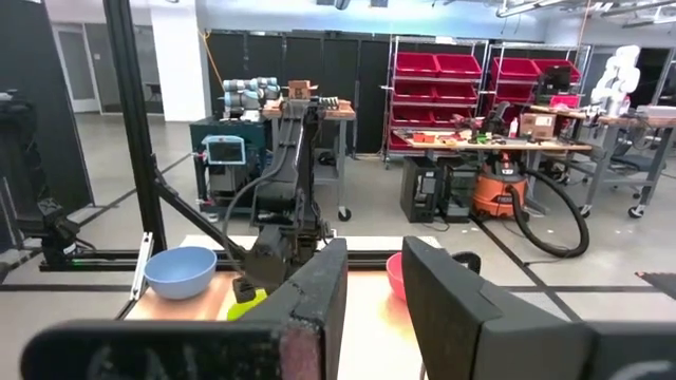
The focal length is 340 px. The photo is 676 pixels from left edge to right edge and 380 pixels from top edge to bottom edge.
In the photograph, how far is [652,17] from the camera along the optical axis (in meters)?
4.487

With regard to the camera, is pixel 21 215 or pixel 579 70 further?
pixel 579 70

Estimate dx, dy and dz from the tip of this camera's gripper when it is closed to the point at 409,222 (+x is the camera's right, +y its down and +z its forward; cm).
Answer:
(61.3, 25.4, 292.9)

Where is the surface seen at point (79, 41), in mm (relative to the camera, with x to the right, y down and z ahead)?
(-3252, -1879, 4206)

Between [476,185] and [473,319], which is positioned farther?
[476,185]

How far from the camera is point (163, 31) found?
15.593 ft

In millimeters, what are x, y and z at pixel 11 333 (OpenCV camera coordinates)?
(-1765, 760, 1813)

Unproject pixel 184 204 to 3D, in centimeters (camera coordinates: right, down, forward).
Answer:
(-35.3, 2.9, 77.1)

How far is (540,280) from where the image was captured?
7.472ft

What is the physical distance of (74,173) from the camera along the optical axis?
2.899 metres

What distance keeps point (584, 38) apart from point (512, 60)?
4.663 ft

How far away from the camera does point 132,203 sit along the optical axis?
3.217 m

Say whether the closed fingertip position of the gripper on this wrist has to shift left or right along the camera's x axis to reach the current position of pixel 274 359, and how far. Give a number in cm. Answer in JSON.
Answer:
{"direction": "left", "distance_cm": 1.7}

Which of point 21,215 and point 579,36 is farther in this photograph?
point 579,36

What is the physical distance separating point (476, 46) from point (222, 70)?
10.741 feet

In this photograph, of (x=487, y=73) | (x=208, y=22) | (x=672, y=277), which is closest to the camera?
(x=672, y=277)

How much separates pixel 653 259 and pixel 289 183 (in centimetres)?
321.2

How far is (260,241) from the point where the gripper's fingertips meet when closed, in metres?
0.414

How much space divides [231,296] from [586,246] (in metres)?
2.865

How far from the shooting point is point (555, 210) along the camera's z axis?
3.334 meters

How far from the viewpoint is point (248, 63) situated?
171.69 inches

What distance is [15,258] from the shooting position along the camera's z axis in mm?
2434

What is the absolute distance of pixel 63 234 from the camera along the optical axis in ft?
2.611

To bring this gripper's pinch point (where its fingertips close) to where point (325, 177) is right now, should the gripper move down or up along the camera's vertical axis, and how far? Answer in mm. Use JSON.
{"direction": "up", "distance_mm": 145}

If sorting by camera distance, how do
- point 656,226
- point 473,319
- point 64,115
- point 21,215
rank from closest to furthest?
1. point 473,319
2. point 21,215
3. point 64,115
4. point 656,226

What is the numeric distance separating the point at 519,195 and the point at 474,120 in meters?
0.807

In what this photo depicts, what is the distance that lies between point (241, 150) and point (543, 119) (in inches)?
107.09
